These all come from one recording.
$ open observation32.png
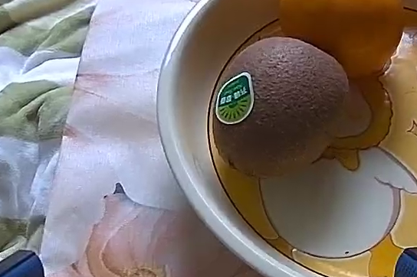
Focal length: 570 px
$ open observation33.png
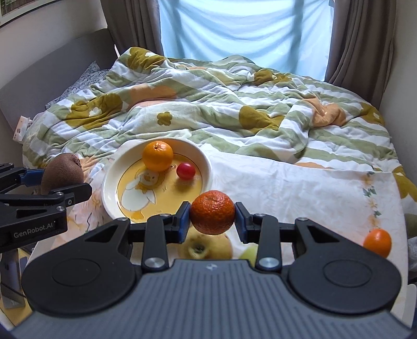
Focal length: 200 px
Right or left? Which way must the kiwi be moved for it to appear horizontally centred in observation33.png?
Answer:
right
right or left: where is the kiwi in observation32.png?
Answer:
right
